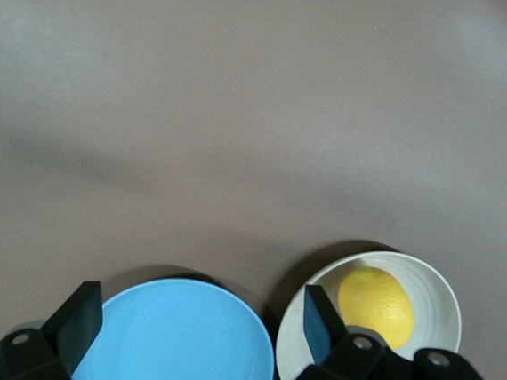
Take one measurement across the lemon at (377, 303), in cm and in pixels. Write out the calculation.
Actual size ≈ 5.1 cm
Edge pixels: (365, 327), (393, 277)
Apparent size = √((393 - 365)² + (327 - 277)²) = 57 px
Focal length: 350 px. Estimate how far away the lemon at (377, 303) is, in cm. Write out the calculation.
Distance from the camera = focal length × actual size / apparent size = 350 × 5.1 / 57 = 31.3 cm
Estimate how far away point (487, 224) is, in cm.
36.7
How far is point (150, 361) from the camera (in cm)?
34.7
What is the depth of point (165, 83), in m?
0.312
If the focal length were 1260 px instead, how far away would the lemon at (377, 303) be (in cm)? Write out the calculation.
Distance from the camera = focal length × actual size / apparent size = 1260 × 5.1 / 57 = 112.7 cm
